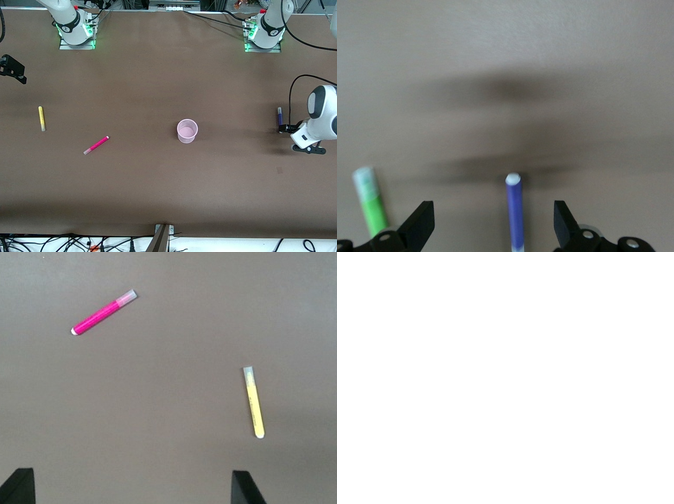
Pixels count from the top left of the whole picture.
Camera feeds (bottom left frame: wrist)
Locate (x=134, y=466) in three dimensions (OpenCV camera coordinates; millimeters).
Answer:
(-65, 166, 642)

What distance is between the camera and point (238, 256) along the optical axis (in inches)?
22.72

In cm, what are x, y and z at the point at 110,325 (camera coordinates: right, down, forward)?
(-10.6, -9.5, 60.0)

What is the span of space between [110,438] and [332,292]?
0.48m

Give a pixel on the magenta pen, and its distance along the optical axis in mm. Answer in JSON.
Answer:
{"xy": [103, 314], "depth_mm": 590}

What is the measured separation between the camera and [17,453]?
64.1 centimetres

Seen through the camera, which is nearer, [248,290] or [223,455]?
[248,290]

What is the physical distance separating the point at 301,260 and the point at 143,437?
0.43m

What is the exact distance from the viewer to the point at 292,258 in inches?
22.71

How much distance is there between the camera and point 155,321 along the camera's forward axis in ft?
1.96

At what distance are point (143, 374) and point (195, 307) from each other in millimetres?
155

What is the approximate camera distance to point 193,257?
0.58m

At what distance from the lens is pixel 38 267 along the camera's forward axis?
58.4cm

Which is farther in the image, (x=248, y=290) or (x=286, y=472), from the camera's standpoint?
(x=286, y=472)

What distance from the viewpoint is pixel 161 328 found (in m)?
0.60

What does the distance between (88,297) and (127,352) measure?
12.2 centimetres

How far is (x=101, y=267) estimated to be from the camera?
22.94 inches

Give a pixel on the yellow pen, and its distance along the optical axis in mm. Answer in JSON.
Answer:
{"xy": [254, 403], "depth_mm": 615}
